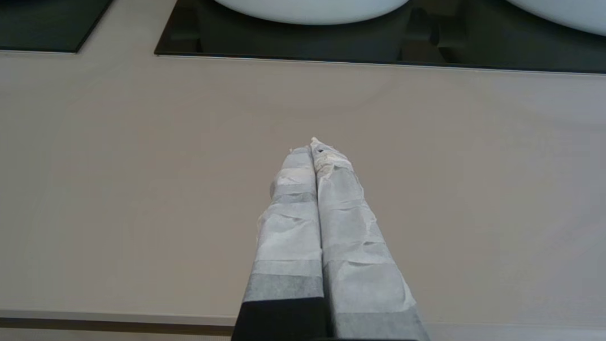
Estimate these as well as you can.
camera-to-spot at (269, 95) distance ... 34.3 cm
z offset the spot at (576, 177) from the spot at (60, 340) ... 9.4 cm
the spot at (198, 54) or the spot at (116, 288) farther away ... the spot at (198, 54)
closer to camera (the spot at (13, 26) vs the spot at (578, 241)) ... the spot at (578, 241)
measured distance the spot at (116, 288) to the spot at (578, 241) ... 31.7 cm
